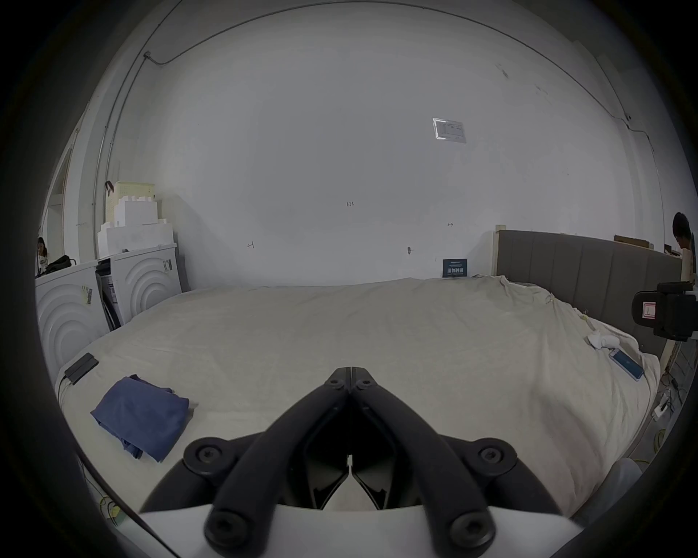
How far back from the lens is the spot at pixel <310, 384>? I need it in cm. roughly 38.0 cm
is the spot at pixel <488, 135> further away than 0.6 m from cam yes
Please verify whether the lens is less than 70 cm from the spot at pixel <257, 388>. yes
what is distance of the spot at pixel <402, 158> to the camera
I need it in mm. roughly 1061 mm
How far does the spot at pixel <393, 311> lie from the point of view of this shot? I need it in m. roughly 0.730 m
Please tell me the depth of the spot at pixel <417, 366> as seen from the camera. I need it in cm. roughly 42.0 cm
